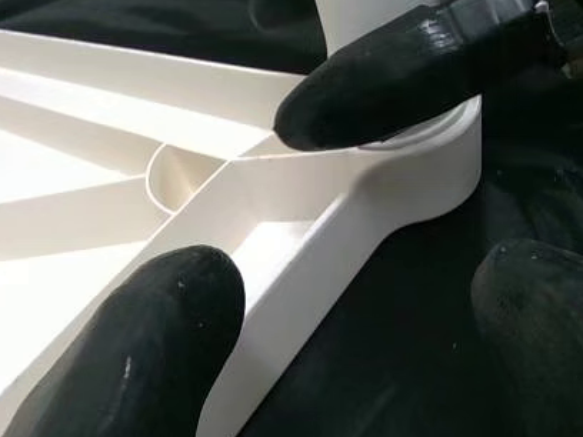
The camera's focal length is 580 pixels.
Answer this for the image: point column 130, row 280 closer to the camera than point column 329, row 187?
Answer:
Yes
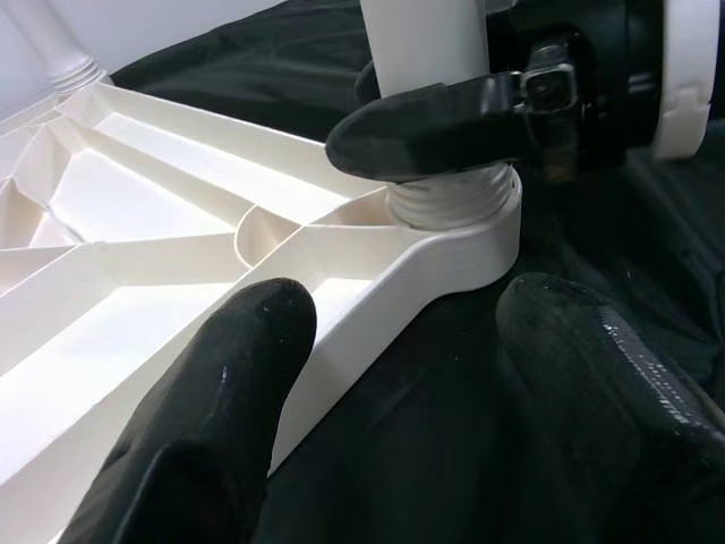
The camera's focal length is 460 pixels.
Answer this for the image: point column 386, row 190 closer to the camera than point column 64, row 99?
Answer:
Yes
